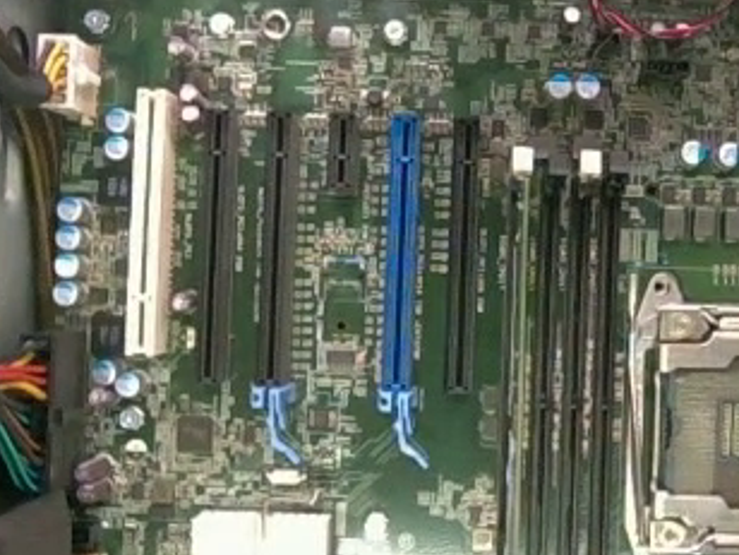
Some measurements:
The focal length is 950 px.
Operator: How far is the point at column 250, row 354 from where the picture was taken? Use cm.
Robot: 32.6 cm.
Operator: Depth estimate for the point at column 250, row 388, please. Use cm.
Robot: 32.6 cm.
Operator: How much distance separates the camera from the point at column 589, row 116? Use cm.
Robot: 31.3 cm.
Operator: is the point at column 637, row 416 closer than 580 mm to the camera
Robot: Yes.
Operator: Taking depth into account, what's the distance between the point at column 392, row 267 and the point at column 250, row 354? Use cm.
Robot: 5.7 cm.
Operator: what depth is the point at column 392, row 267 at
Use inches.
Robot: 12.3 in.
